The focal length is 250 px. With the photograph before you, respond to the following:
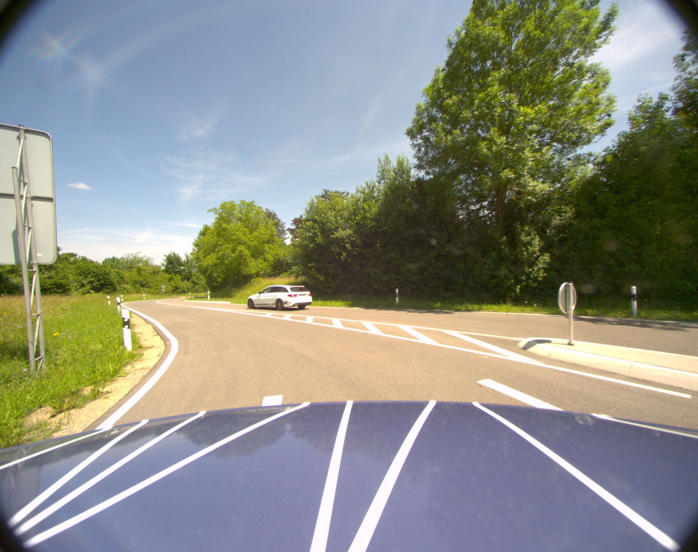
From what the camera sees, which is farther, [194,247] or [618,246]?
[194,247]

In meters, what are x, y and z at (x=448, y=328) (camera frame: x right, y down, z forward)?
(3.19, 1.63, 7.99)

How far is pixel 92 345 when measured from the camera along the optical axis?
23.3 feet

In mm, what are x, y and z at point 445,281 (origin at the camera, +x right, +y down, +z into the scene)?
(6008, 194, 15431)

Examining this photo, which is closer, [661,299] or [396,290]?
[661,299]

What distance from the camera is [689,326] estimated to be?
23.5 ft

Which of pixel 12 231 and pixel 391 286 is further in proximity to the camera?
pixel 391 286

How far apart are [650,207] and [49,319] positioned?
984 inches

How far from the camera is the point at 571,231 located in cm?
1147

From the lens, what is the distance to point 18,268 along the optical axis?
4.19 metres

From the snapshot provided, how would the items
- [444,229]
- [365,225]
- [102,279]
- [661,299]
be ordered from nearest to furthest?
[661,299] < [444,229] < [365,225] < [102,279]

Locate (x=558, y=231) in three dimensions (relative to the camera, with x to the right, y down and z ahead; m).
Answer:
(9.71, -2.19, 11.41)

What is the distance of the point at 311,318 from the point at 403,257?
28.4 ft

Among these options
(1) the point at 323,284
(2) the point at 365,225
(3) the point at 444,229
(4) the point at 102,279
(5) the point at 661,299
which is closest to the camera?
(5) the point at 661,299

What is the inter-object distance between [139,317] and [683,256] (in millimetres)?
24455

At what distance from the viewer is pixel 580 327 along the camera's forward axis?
758cm

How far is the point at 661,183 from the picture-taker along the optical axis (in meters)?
9.63

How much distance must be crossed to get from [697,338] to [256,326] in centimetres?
1250

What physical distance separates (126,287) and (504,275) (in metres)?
62.6

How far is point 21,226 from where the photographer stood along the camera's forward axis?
14.5 feet

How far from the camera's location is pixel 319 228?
1988 centimetres

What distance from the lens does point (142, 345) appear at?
7.07 metres

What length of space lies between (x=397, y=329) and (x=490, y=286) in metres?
8.77
